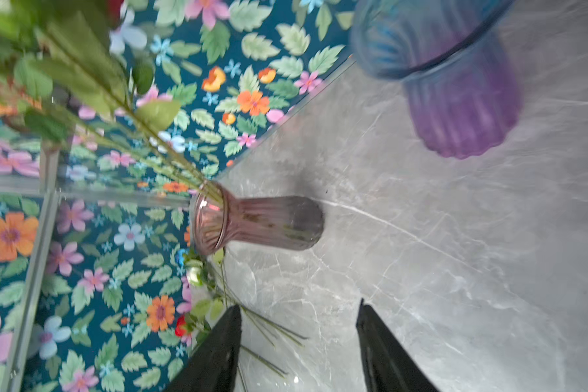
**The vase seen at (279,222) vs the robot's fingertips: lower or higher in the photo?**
higher

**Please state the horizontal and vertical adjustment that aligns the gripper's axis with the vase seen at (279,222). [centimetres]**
left 2.4 cm, then down 11.7 cm

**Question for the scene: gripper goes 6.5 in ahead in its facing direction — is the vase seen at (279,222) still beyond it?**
yes

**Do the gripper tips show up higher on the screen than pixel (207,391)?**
yes

